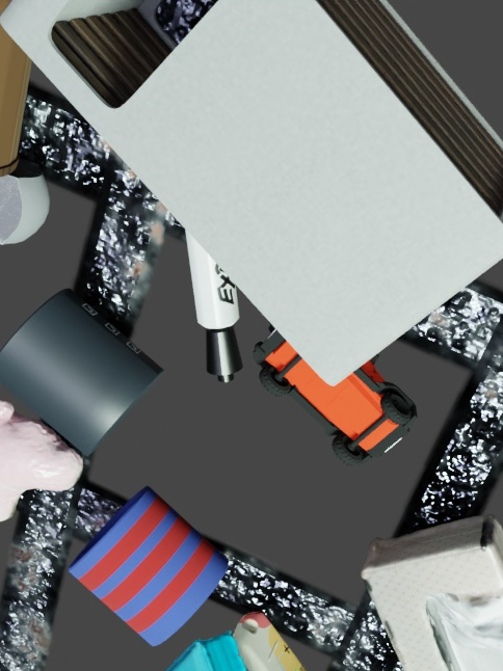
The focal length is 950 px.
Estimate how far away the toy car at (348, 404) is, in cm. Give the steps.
Edges: (271, 329), (393, 445)
Actual size ≈ 9.9 cm
Size in pixels = sqrt((393 - 271)^2 + (445 - 329)^2) = 168 px
Distance from the camera = focal length * actual size / size in pixels = 950 * 9.9 / 168 = 56.0 cm
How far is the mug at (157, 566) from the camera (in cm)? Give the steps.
Edges: (105, 524), (199, 609)
Actual size ≈ 8.6 cm
Size in pixels = sqrt((199 - 105)^2 + (609 - 524)^2) = 127 px
Distance from the camera = focal length * actual size / size in pixels = 950 * 8.6 / 127 = 64.3 cm
